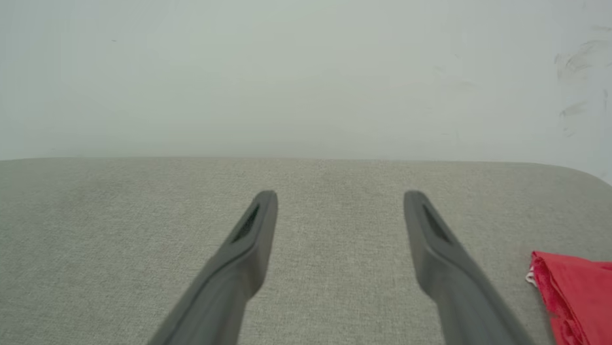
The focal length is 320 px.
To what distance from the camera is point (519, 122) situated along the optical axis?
57.4 centimetres

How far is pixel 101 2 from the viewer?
1.972 feet

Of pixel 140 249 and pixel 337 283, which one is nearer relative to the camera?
pixel 337 283

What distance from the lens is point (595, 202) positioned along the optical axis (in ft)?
1.176

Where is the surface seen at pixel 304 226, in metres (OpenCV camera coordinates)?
(-0.001, 0.058, 0.347)

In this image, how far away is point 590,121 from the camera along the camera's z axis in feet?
1.800

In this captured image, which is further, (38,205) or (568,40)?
(568,40)

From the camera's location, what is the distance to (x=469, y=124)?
0.592 meters

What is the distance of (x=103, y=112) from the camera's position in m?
0.715

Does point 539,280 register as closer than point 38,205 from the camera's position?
Yes

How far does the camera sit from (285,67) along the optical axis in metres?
0.601

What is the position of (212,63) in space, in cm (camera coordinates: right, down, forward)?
(-17.2, -20.2, 62.1)

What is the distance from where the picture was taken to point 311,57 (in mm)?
585

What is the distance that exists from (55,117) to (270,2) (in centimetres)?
55.1

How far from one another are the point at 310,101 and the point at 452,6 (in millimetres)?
290

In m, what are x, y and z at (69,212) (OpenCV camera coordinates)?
(-0.289, 0.049, 0.412)

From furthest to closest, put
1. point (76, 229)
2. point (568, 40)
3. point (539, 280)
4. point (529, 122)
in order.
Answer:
1. point (529, 122)
2. point (568, 40)
3. point (76, 229)
4. point (539, 280)

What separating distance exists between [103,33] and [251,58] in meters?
0.283

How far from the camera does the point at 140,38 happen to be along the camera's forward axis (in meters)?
0.622

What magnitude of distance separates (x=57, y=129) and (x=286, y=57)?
22.00 inches

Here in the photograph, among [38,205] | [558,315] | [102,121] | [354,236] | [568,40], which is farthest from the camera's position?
[102,121]

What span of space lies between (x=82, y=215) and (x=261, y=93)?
358 millimetres

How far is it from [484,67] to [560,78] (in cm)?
13.8
